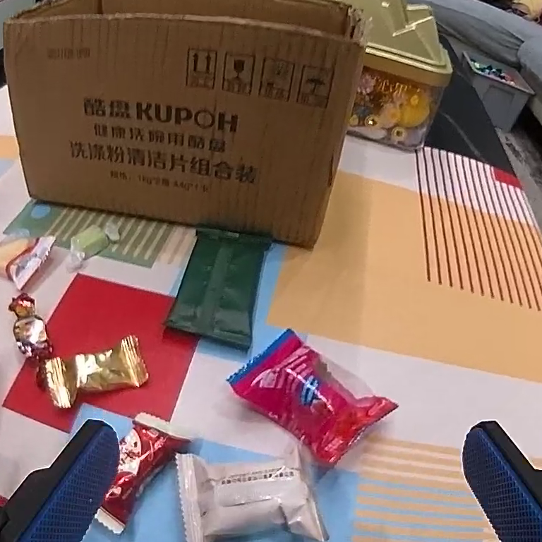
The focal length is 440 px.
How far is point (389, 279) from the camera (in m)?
0.305
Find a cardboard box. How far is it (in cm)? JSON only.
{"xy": [178, 119], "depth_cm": 23.6}
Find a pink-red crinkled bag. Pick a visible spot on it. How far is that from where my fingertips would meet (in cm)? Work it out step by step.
Where the fingertips would meet: at (295, 415), depth ≈ 12.9 cm
Pink-red crinkled bag: at (310, 398), depth ≈ 20.1 cm
Forward = object depth - fingertip depth = 20.1 - 12.9 = 7.2 cm
Right of the fingertips ≈ 0.8 cm
Down from the fingertips ≈ 1.2 cm
Straight-line distance = √(forward² + right² + down²) = √(7.2² + 0.8² + 1.2²) = 7.3 cm
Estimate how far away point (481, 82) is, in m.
1.418
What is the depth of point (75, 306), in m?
0.251
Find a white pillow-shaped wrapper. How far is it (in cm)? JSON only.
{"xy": [246, 491], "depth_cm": 17.1}
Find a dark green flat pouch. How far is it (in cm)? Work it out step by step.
Position in the image: (219, 285)
Edge pixels: (184, 274), (257, 296)
Size in pixels = √((257 - 184)² + (296 - 274)²) = 76 px
True size ≈ 4.9 cm
Distance from the camera = focal length · true size / size in pixels = 440 · 4.9 / 76 = 28.4 cm
